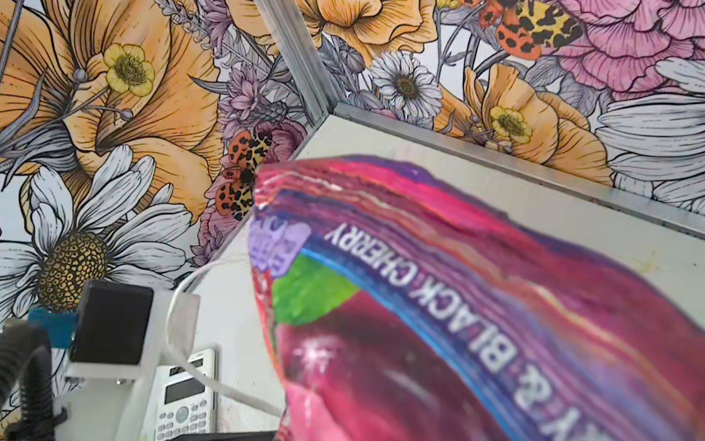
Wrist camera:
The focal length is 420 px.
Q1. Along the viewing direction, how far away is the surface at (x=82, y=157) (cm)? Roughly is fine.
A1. 53 centimetres, roughly.

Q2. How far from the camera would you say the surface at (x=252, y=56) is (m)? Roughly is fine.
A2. Somewhere near 0.66 metres.

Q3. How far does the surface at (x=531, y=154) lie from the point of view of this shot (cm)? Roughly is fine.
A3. 58 centimetres.

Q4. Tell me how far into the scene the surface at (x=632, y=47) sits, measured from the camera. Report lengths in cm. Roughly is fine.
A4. The depth is 38 centimetres.

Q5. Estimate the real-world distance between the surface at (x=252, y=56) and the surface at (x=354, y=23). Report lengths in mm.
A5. roughly 169 millimetres

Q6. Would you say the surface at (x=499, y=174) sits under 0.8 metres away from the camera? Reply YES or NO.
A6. YES.

